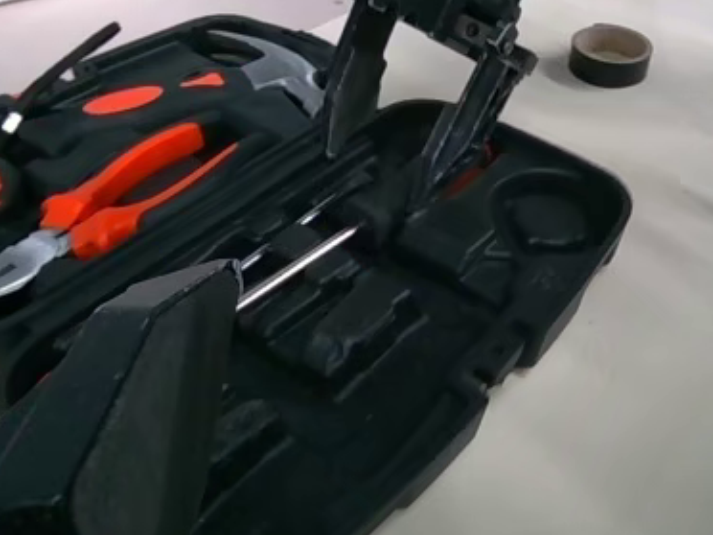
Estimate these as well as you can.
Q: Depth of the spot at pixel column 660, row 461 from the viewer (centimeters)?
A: around 25.4 cm
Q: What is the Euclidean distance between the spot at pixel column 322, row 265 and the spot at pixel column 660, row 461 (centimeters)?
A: around 14.2 cm
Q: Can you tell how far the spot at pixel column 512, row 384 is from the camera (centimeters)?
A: around 28.0 cm
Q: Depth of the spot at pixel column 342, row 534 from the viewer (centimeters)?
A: around 21.7 cm
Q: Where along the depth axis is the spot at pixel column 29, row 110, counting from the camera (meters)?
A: around 0.370 m
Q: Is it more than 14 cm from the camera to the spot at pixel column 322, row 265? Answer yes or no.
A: yes
